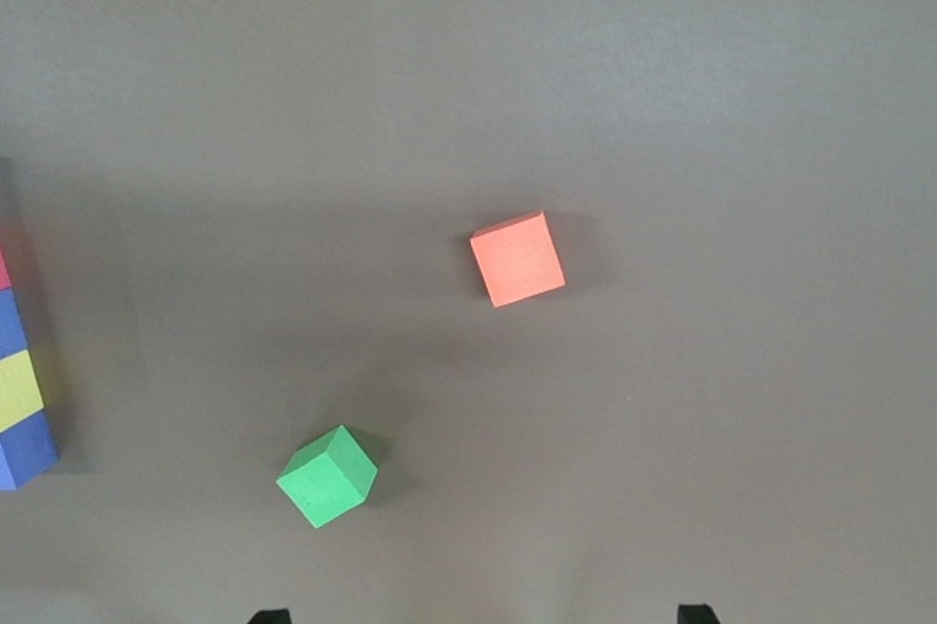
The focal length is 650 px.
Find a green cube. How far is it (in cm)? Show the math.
Pixel: (328, 478)
Opposite edges: (295, 503), (363, 451)
Apparent size = √((363 − 295)² + (503 − 451)²) = 86 px
True size ≈ 7.9 cm
Depth = focal length × true size / apparent size = 650 × 7.9 / 86 = 59.7 cm
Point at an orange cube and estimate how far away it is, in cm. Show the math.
Pixel: (515, 253)
Opposite edges: (505, 223), (529, 297)
Apparent size = √((529 − 505)² + (297 − 223)²) = 78 px
True size ≈ 6.2 cm
Depth = focal length × true size / apparent size = 650 × 6.2 / 78 = 51.7 cm
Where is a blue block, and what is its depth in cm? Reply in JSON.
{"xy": [22, 453], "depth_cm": 61.7}
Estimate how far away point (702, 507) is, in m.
0.679
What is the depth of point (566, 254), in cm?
58.6
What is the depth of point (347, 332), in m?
0.613
